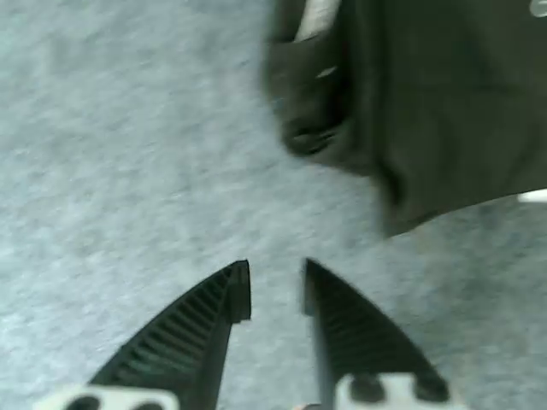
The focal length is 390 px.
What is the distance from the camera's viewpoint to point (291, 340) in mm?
232

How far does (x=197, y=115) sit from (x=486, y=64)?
13.3 cm

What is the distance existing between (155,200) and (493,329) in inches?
8.28

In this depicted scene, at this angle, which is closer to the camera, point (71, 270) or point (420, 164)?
point (420, 164)

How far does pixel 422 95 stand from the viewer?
173 millimetres

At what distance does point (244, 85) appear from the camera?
7.46 inches

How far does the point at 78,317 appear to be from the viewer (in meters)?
0.232

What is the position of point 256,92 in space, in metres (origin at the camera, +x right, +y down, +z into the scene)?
(-0.008, -0.056, 0.190)

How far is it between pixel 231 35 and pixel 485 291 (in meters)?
0.196

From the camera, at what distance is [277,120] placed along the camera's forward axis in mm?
195

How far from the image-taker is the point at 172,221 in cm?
21.2

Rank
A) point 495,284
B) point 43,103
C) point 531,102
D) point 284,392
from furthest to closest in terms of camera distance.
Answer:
point 284,392 → point 495,284 → point 43,103 → point 531,102

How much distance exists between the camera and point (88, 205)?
0.689 ft

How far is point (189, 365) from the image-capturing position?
0.279 feet

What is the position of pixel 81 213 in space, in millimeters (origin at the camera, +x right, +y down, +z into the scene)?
(-104, 4, 212)

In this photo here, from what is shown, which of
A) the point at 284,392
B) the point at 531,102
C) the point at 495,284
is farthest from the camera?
the point at 284,392

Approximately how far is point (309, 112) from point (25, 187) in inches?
6.16

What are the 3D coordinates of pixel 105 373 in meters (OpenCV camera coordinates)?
(-0.035, 0.036, 0.082)

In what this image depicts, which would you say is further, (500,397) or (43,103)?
(500,397)

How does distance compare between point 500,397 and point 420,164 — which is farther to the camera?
point 500,397

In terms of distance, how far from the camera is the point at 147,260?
219mm

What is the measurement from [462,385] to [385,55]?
8.07 inches

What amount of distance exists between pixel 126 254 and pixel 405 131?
0.531ft
